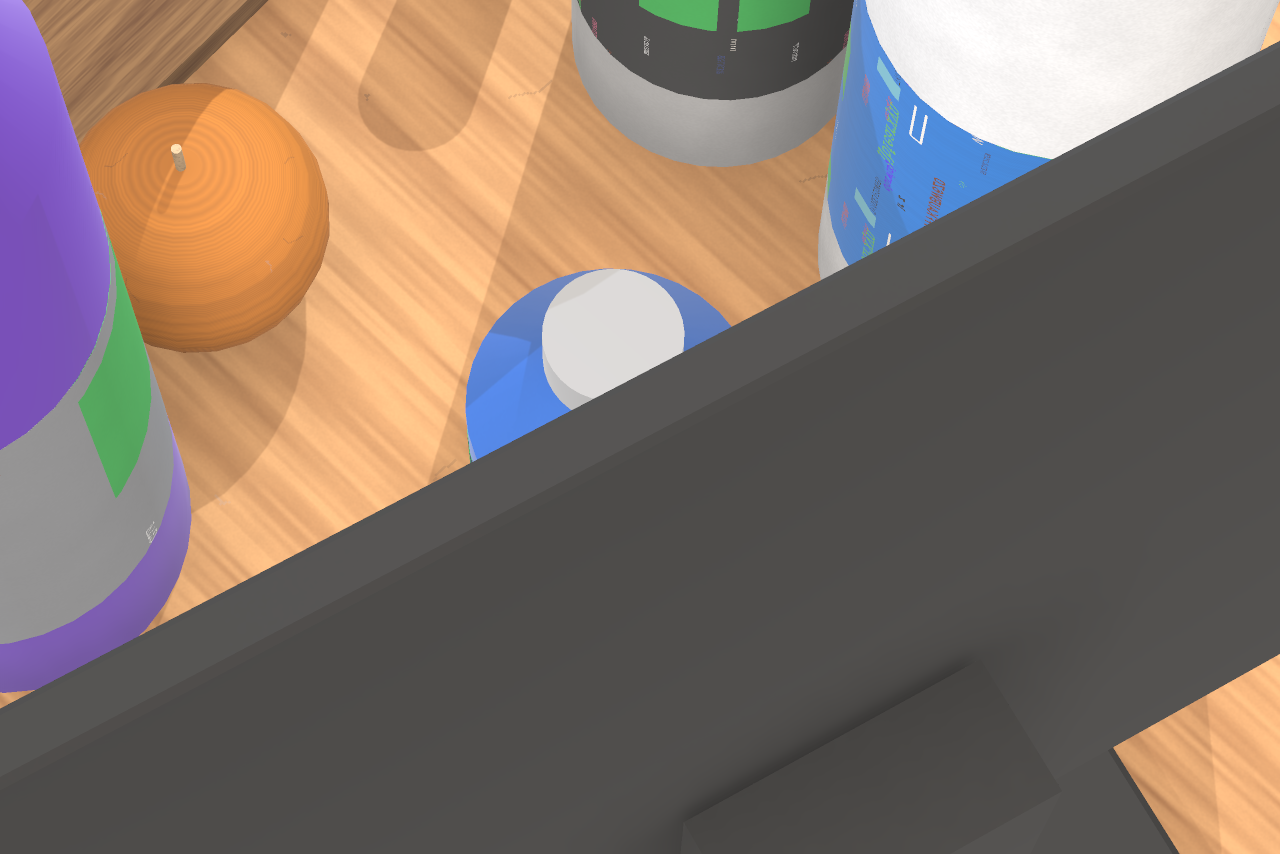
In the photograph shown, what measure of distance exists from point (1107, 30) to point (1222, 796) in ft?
0.79

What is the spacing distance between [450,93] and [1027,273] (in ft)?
1.71

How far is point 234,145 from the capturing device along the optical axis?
2.741 ft

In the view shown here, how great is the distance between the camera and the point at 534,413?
75.5 cm

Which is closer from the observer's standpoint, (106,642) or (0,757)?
(0,757)

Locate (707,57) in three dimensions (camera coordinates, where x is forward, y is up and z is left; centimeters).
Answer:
(84.1, 8.9, -1.6)

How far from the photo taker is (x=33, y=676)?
0.84 meters

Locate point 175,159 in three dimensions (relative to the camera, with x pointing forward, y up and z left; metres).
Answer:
(0.825, 0.063, 0.109)

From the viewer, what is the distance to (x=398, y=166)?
899 millimetres

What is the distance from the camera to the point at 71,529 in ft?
2.52

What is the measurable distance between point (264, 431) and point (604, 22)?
132mm

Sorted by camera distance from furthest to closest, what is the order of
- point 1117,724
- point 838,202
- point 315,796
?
point 838,202 > point 1117,724 > point 315,796

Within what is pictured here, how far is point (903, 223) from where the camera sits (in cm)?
79.4

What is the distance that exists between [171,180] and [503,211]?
3.94 inches

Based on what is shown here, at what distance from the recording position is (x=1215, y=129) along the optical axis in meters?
0.39

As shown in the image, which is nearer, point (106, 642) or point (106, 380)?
point (106, 380)

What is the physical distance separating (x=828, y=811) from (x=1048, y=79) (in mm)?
200

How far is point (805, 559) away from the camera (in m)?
0.46

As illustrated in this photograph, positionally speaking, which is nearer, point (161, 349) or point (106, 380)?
point (106, 380)

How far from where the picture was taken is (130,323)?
75.3 centimetres

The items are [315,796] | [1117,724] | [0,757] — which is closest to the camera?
[0,757]

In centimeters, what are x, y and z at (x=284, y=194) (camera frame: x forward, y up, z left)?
(83.9, 5.6, 8.5)

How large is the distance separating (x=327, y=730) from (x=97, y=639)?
1.425 ft
